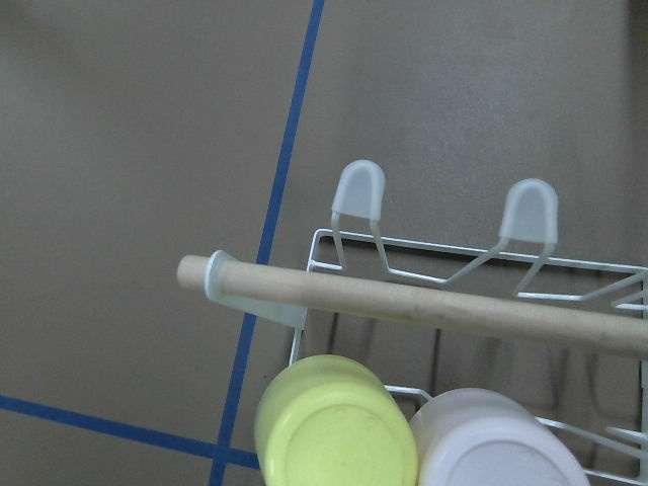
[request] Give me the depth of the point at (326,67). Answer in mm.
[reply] 398 mm
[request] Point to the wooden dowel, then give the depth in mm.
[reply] (425,304), 162 mm
